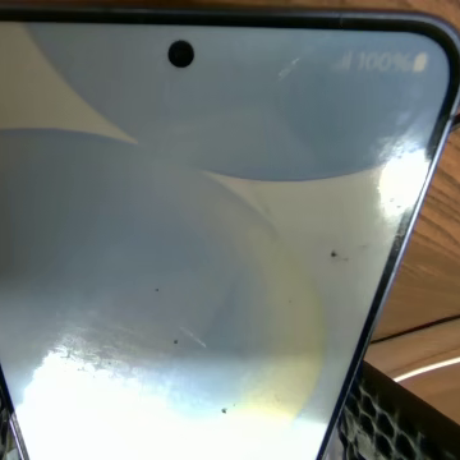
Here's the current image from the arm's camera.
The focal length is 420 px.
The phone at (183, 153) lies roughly 2.2 inches from the fingertips.
